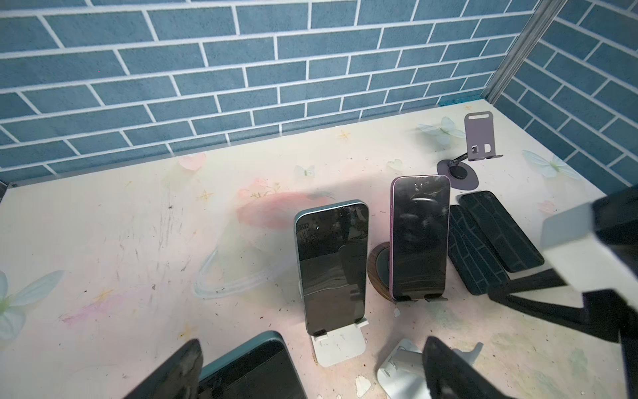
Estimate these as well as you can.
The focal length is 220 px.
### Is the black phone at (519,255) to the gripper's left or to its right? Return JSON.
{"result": "right"}

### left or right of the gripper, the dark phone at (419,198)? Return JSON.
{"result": "right"}

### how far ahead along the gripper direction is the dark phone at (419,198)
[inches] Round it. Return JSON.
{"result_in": 7}

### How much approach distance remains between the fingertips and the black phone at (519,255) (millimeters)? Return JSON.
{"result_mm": 236}

